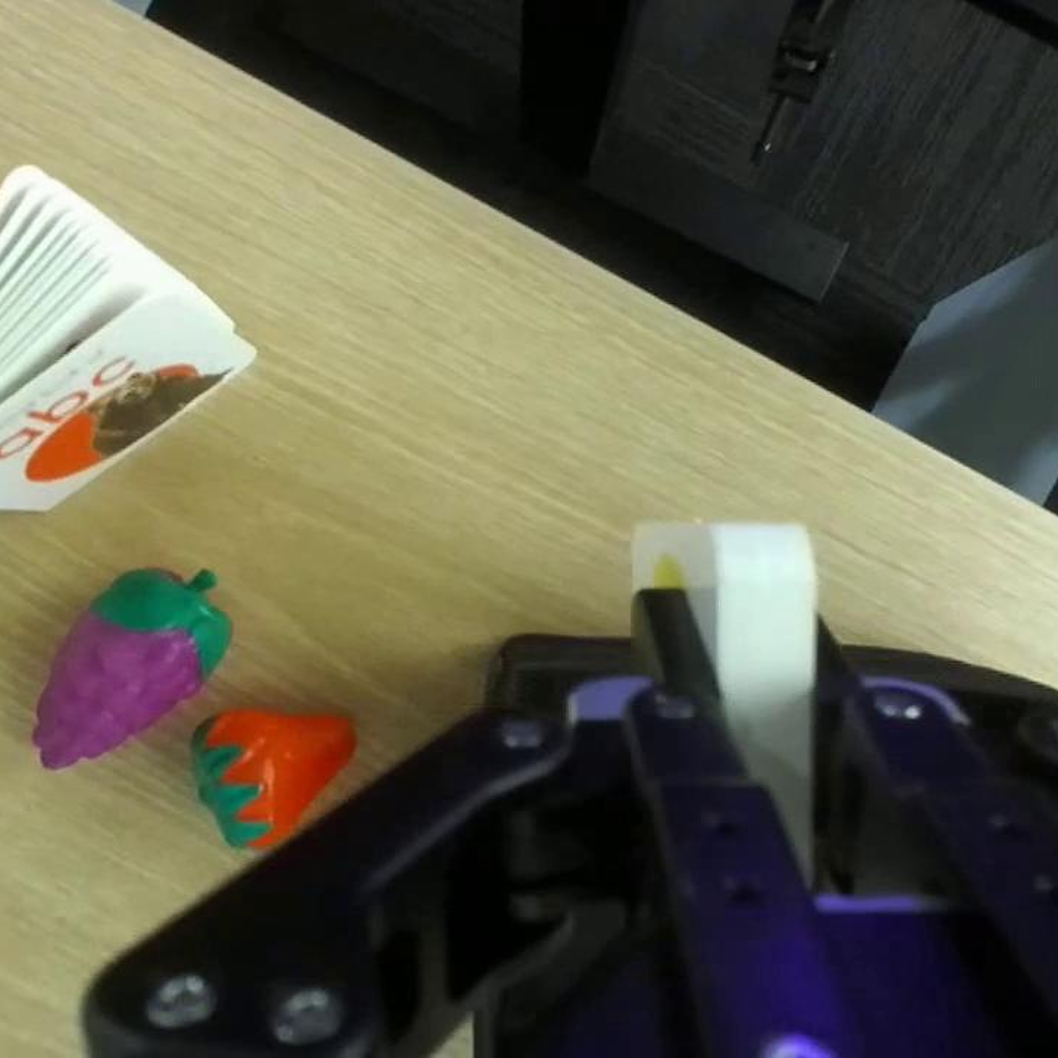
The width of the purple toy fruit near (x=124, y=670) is 41 millimeters.
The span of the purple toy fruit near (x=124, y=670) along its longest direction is 65 millimeters.
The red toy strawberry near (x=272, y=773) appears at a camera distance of 327 millimeters.
